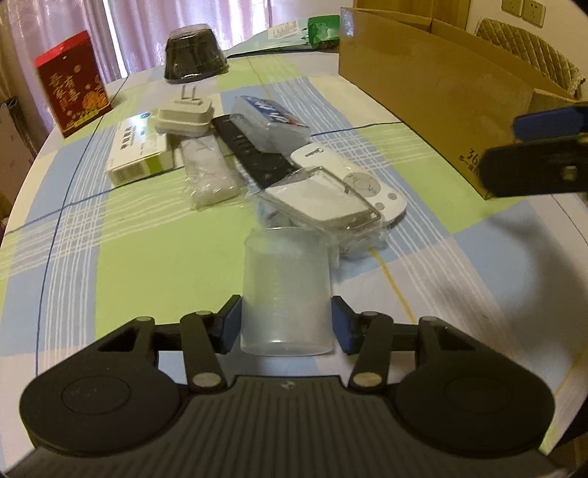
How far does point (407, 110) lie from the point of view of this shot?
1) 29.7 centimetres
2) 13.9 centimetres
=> 1
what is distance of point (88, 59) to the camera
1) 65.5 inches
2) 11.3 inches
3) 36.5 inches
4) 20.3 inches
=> 2
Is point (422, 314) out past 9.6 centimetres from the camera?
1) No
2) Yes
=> 2
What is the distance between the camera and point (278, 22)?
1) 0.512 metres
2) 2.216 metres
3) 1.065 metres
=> 3
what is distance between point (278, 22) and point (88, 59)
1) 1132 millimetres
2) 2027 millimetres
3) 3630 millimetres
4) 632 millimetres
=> 1
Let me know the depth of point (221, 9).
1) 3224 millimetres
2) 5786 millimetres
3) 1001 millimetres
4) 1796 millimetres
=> 3
